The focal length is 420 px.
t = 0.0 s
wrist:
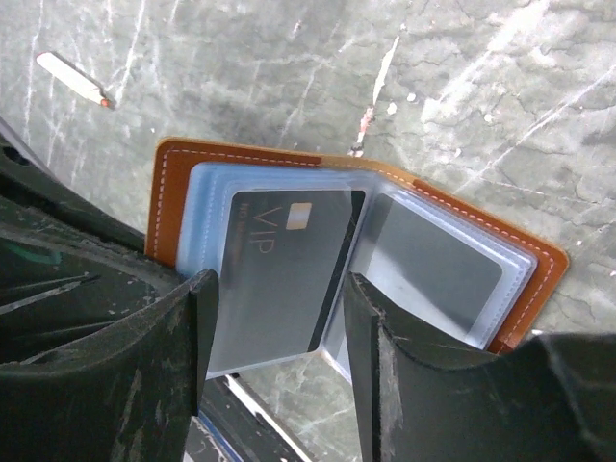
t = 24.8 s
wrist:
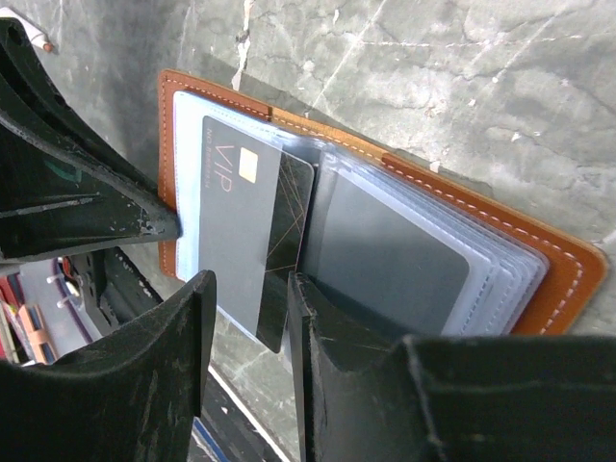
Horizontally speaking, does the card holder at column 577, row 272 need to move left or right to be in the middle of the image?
Left.

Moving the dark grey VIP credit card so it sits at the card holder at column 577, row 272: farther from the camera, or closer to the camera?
Closer.

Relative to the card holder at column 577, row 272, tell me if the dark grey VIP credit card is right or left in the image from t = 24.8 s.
Left.

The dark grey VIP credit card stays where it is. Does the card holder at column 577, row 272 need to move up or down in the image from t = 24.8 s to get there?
Up.

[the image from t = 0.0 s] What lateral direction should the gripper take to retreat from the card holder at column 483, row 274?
Left.

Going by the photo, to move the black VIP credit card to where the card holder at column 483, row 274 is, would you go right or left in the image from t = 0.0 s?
Right.

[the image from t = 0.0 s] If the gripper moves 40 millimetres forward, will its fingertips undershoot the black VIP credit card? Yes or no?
No.

